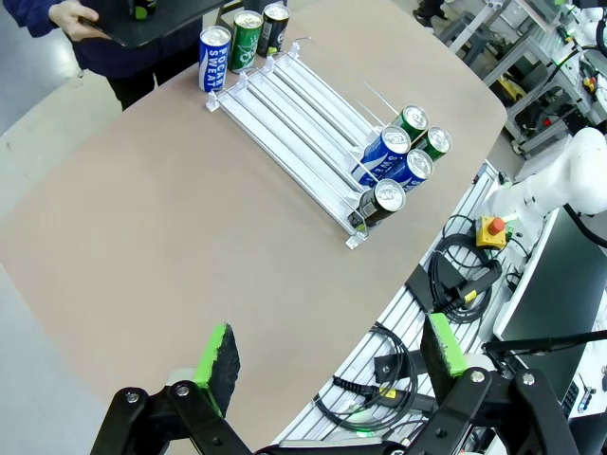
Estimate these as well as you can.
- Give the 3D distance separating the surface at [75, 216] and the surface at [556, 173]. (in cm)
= 103.1
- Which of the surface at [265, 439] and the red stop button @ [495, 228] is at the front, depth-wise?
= surface at [265, 439]
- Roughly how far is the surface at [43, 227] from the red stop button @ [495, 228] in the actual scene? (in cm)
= 98.1
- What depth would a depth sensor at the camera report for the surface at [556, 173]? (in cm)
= 68.2
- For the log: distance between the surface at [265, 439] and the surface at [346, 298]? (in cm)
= 27.3
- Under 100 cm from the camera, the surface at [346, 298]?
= yes
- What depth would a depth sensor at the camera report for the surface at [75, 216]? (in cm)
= 48.4
